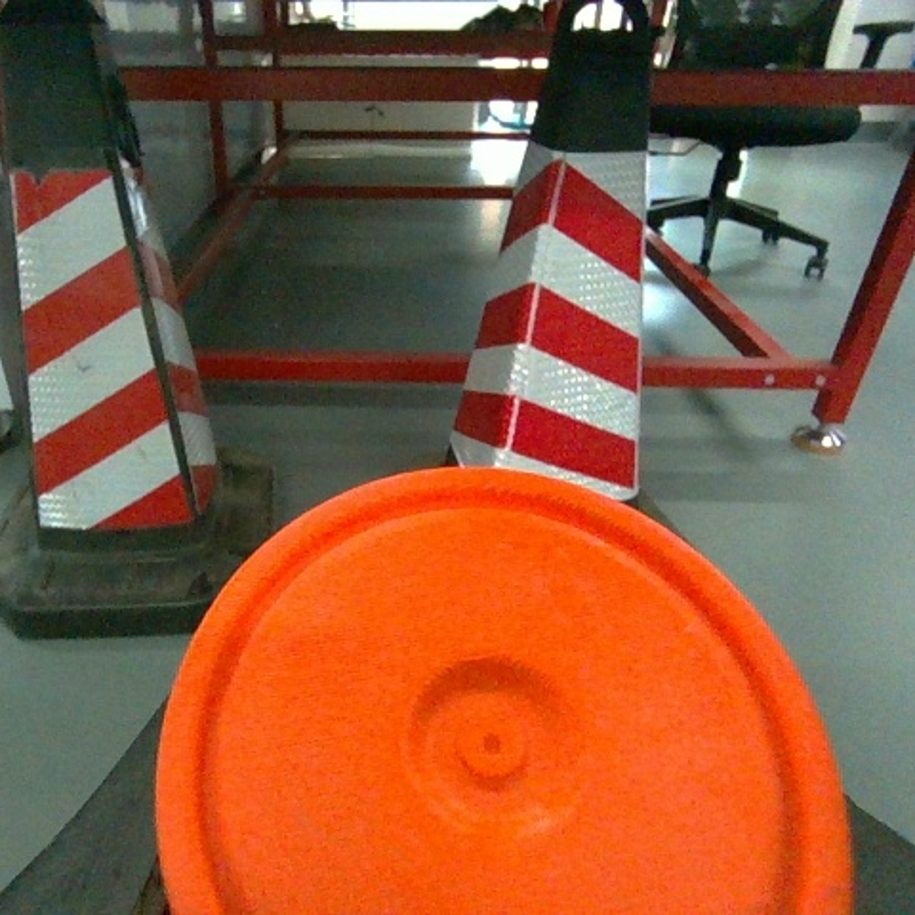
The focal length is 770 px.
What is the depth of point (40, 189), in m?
0.76
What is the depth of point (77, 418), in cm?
86.7
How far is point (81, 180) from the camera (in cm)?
76.5
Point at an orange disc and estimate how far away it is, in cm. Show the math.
Position in the image: (473, 694)
Edges: (174, 691), (805, 691)
Apparent span = 805 - 174 = 631 px
Physical span ≈ 5.3 cm
Depth = focal length × physical span / apparent span = 770 × 5.3 / 631 = 6.5 cm
